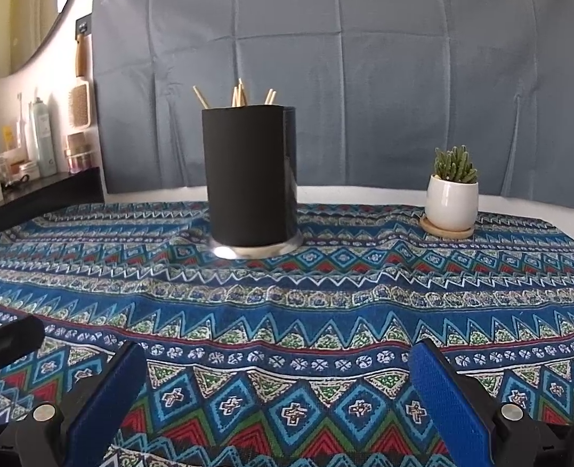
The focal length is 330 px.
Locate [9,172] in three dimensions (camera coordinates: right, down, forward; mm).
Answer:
(-748, -179, 640)

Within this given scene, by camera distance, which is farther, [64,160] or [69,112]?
[64,160]

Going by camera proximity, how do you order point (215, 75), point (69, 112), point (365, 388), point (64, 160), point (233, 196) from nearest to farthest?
point (365, 388) < point (233, 196) < point (215, 75) < point (69, 112) < point (64, 160)

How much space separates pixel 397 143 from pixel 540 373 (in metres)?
0.503

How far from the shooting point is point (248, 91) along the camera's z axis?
602 mm

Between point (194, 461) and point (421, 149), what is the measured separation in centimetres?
61.3

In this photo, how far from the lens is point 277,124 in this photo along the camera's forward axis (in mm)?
324

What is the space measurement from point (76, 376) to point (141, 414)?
66 mm

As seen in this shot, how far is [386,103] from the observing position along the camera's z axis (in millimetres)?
565

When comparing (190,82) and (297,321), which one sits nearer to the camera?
(297,321)

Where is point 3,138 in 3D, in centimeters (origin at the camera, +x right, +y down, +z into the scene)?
(-81.6, -29.3, 65.5)

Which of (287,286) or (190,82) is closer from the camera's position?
(287,286)

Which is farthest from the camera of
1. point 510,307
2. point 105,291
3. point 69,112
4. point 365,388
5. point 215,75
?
point 69,112

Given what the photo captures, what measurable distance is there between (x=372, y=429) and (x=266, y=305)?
0.140 metres

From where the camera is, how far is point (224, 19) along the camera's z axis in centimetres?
55.5

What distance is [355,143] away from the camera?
0.604 m

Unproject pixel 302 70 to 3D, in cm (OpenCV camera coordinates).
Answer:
(3.3, -31.0, 57.1)

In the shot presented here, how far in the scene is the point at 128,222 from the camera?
19.44 inches

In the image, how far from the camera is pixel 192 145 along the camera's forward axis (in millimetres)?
661

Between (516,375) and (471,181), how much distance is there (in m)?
0.295

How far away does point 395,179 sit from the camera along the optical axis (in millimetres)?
613

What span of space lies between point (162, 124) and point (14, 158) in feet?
1.600

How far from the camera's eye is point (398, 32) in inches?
20.13
